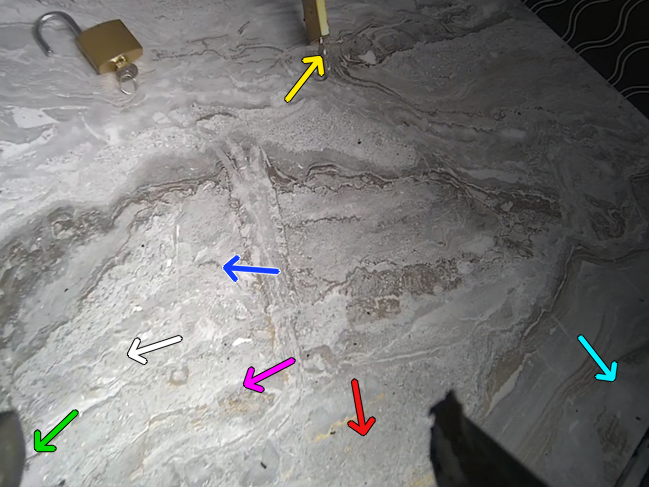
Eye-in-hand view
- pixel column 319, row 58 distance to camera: 45.1 centimeters.
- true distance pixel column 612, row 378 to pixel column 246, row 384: 32.3 centimeters.
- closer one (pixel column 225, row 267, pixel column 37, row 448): Pixel column 37, row 448.
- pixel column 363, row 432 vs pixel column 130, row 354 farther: Pixel column 363, row 432.
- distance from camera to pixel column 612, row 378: 43.7 centimeters.
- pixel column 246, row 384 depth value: 30.6 centimeters.
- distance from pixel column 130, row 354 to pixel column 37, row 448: 7.4 centimeters.
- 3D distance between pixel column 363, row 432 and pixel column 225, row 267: 15.1 centimeters.
